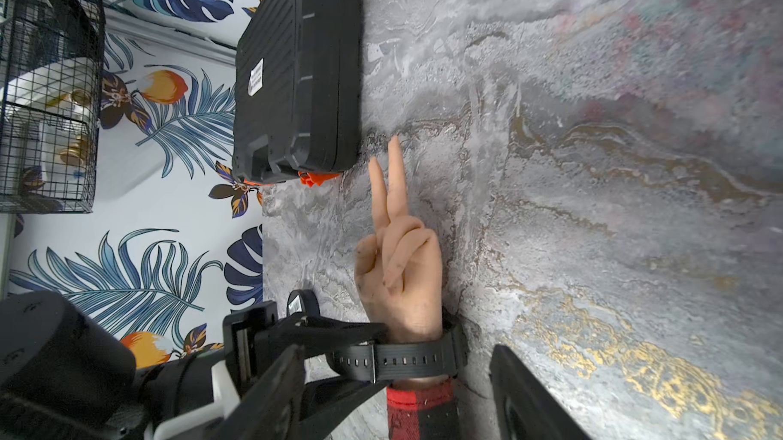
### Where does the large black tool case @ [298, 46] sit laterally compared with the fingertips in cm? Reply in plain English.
11.8 centimetres left to line up with the large black tool case @ [298, 46].

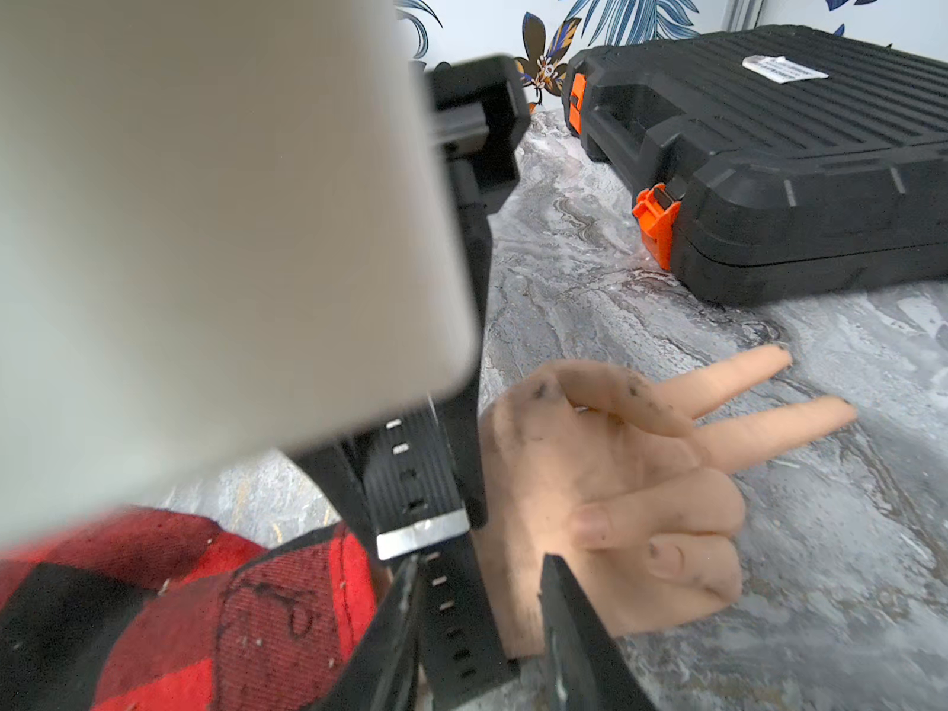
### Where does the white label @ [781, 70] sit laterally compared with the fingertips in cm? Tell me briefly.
24.6 centimetres right to line up with the white label @ [781, 70].

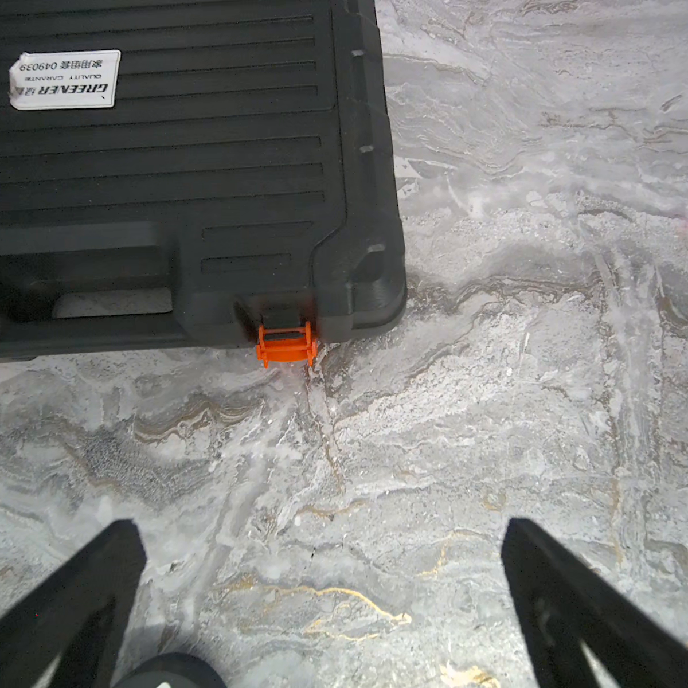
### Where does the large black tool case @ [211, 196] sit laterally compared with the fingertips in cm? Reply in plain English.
6.0 centimetres left to line up with the large black tool case @ [211, 196].

